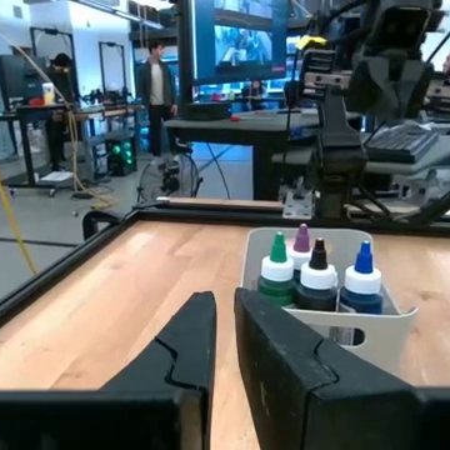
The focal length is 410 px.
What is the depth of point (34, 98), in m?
4.417
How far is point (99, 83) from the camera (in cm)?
538.1
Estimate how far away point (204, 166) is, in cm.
370.7
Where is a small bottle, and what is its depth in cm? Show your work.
Pixel: (275, 281)
Endpoints: (261, 269), (293, 269)
Size in pixels = 293 − 261 = 32 px
True size ≈ 2.7 cm
Depth = focal length × true size / size in pixels = 410 × 2.7 / 32 = 34.6 cm
